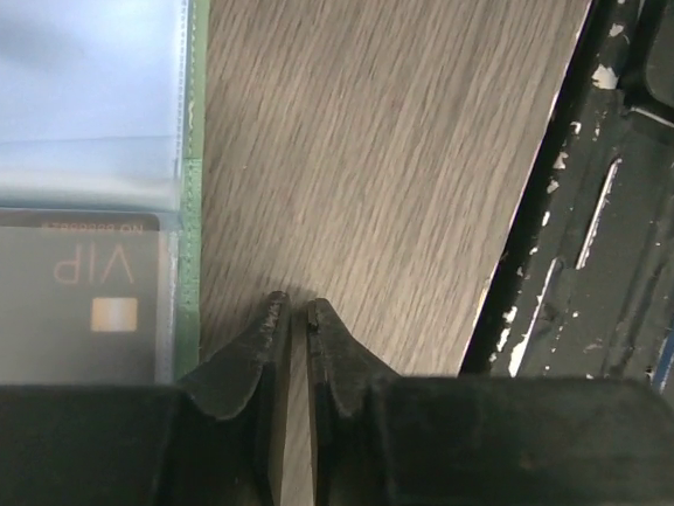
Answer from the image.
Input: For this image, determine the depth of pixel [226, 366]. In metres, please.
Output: 0.090 metres
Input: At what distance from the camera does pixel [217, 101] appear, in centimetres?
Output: 14.4 centimetres
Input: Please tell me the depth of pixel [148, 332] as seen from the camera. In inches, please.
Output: 5.0 inches
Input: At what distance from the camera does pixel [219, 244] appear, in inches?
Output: 5.8 inches
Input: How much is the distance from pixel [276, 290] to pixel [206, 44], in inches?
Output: 2.9 inches
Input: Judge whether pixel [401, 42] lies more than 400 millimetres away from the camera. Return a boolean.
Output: false
